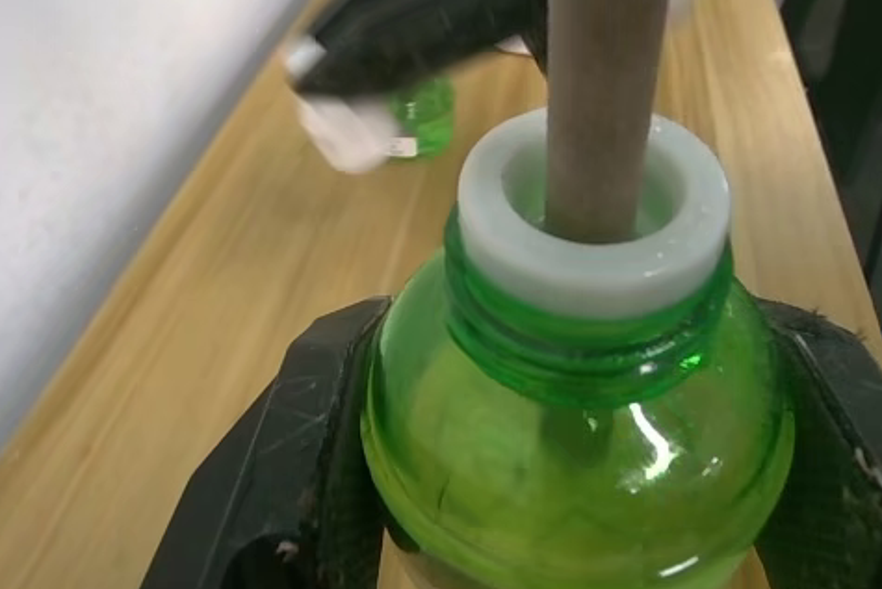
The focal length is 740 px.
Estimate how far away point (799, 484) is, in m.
0.071
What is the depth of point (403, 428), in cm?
6.8
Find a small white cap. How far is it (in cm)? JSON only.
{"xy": [656, 270], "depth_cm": 5.7}
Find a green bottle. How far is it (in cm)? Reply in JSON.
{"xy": [578, 431], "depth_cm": 6.2}
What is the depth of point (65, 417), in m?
0.238
